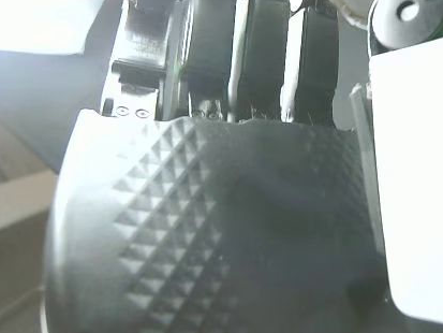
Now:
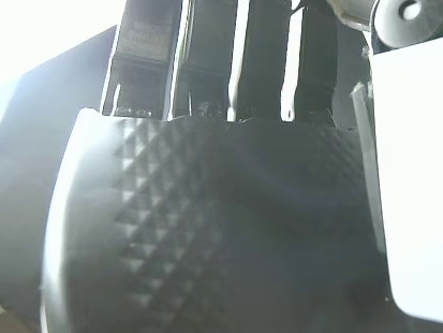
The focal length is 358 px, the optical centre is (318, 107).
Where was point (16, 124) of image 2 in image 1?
[106, 30]
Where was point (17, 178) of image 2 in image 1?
[103, 82]
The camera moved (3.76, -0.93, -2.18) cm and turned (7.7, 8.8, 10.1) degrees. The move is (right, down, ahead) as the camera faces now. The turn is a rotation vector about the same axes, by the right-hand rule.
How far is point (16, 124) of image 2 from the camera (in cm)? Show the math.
In image 1: (106, 30)
Lens distortion: too large to triangulate
Depth ~ 71.2 cm
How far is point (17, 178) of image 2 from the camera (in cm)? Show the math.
In image 1: (103, 82)
Lens distortion: too large to triangulate
Depth ~ 71.8 cm
